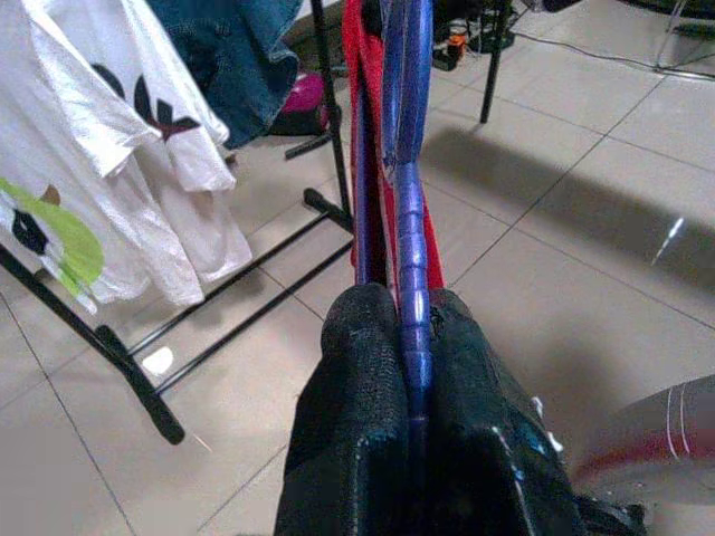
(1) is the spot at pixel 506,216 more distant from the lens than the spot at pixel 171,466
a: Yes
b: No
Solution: a: Yes
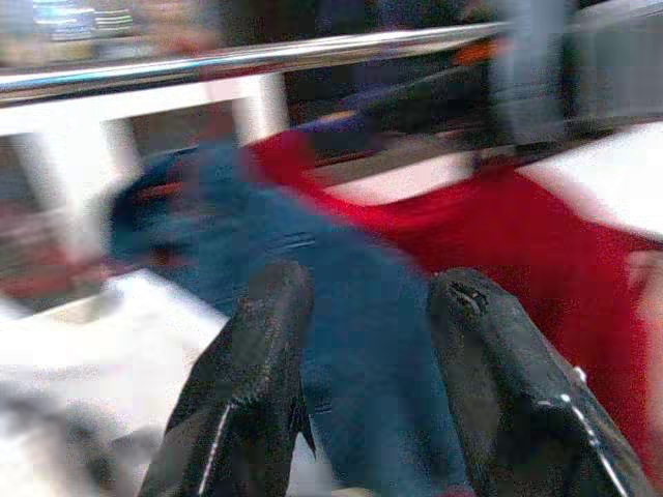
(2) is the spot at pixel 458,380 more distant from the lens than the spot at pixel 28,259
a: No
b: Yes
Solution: a: No
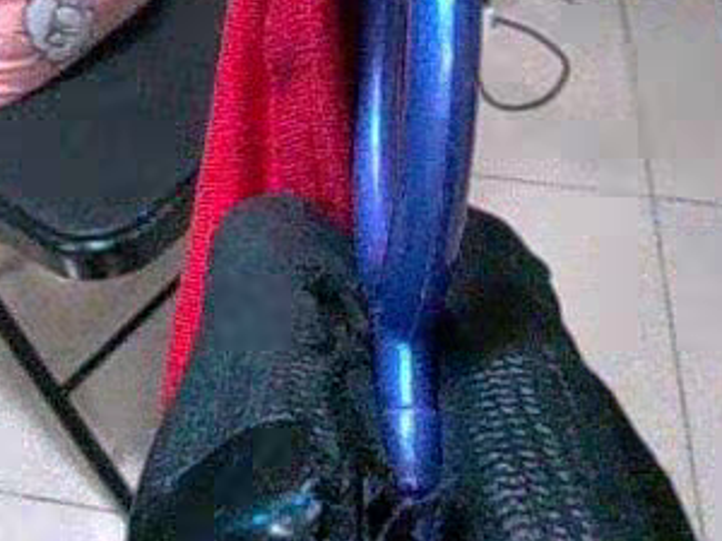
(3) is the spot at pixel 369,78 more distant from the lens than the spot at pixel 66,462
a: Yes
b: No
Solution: b: No
